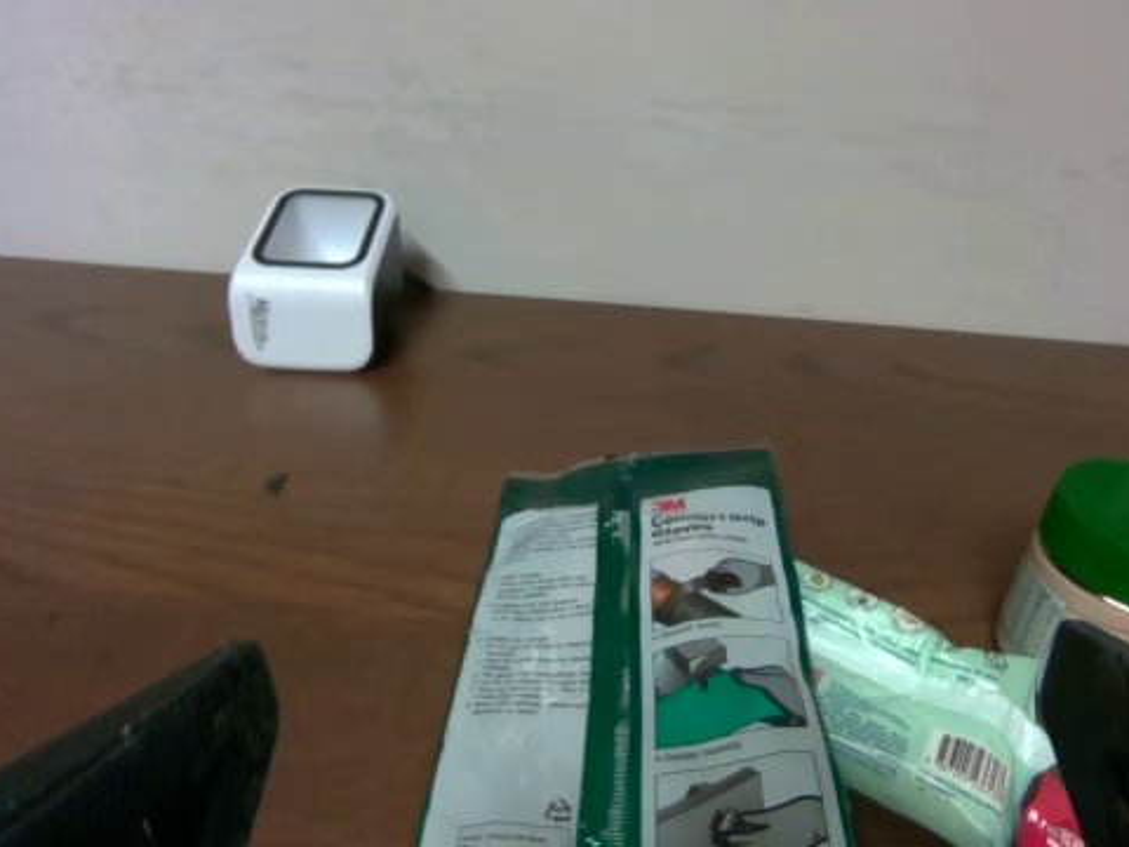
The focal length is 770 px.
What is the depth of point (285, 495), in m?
0.383
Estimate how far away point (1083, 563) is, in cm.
27.2
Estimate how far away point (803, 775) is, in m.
0.228
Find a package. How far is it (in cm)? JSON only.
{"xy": [633, 739], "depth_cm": 25.3}
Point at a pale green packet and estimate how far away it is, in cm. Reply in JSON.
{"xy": [942, 751], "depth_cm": 25.4}
